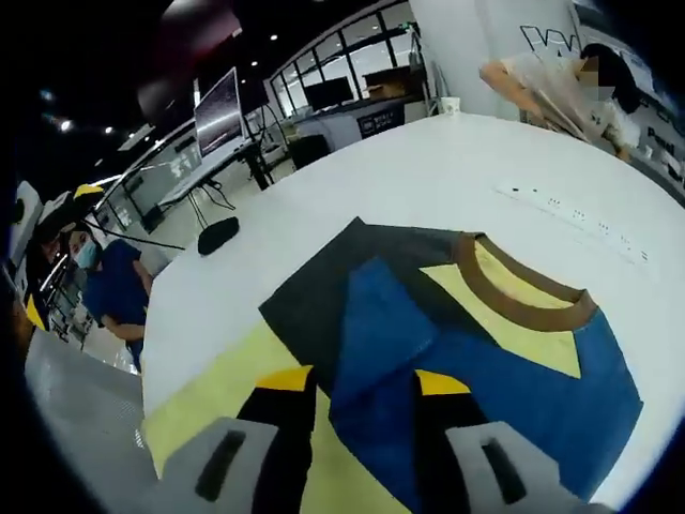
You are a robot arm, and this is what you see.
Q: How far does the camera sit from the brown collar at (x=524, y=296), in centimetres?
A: Depth: 14.2 cm.
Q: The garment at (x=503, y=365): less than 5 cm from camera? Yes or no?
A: no
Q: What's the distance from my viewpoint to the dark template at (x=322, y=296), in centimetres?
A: 20.0 cm or so.
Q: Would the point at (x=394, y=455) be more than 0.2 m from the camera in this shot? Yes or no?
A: no
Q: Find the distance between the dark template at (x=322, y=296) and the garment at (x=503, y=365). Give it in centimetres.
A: Looks like 15.7 cm.
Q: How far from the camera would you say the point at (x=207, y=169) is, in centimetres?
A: It's roughly 44.6 cm from the lens.
